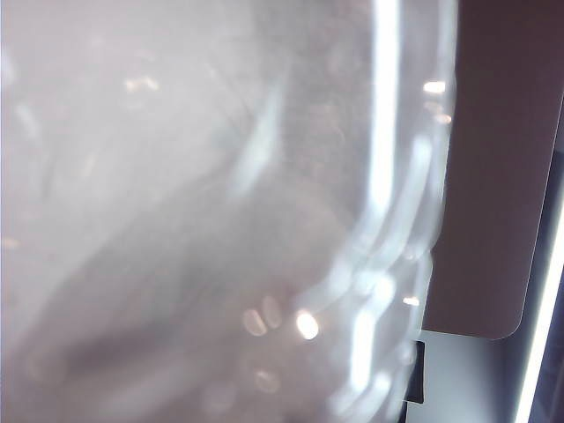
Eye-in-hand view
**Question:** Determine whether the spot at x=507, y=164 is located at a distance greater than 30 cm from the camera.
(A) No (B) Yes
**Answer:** (B)

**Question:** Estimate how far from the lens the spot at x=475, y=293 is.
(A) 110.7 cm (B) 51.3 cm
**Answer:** (B)

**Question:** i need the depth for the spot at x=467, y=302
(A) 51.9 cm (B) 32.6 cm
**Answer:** (A)

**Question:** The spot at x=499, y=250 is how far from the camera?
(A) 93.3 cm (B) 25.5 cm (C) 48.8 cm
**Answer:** (C)

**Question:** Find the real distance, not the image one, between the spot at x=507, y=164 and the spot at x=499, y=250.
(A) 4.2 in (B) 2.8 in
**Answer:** (A)

